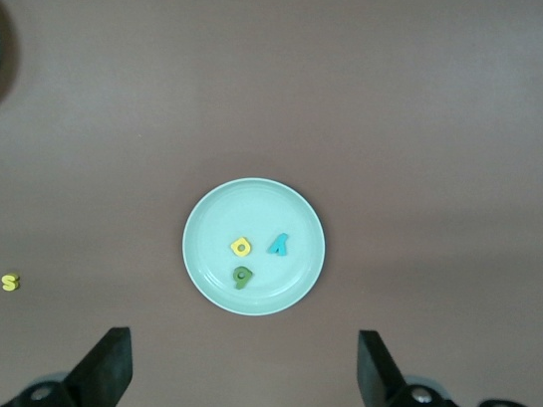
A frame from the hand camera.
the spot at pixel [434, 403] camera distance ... 10.1 centimetres
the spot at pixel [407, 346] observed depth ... 58.4 centimetres
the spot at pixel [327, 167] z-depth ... 54.2 centimetres
